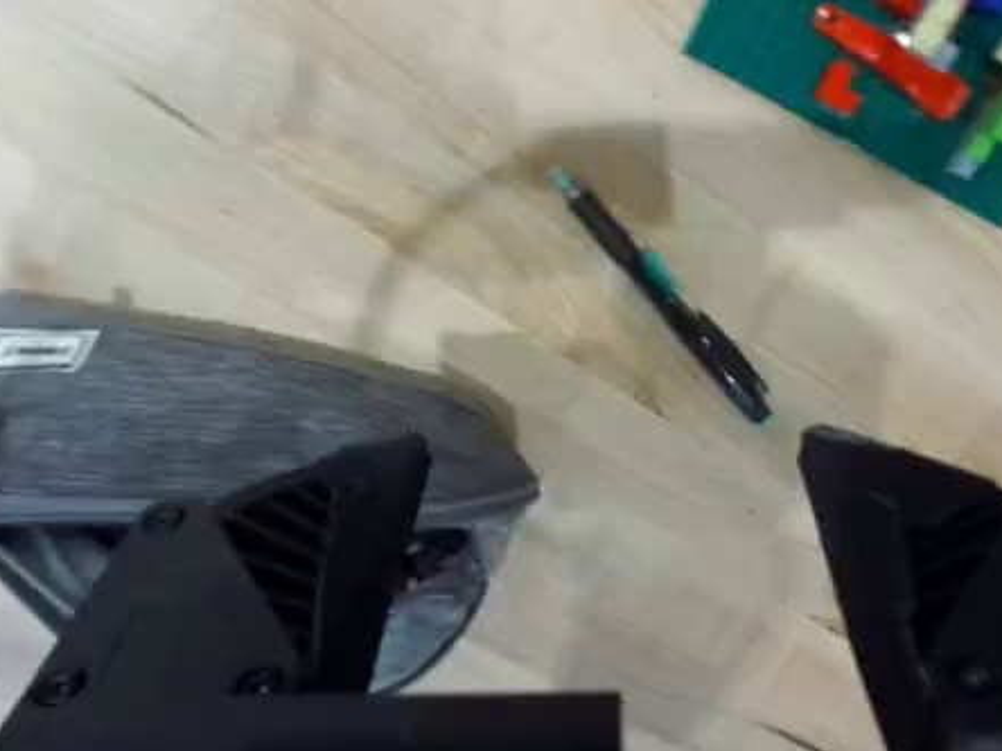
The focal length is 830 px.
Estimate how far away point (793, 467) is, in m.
0.378
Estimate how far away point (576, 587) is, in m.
0.382
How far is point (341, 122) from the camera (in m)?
0.324
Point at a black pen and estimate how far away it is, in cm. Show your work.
Position in the image: (700, 334)
Edge pixels: (561, 169), (768, 414)
Span in the image = sqrt((768 - 561)^2 + (414 - 169)^2) = 321 px
Real span ≈ 13.6 cm
Depth = focal length * real span / span in the image = 830 * 13.6 / 321 = 35.2 cm
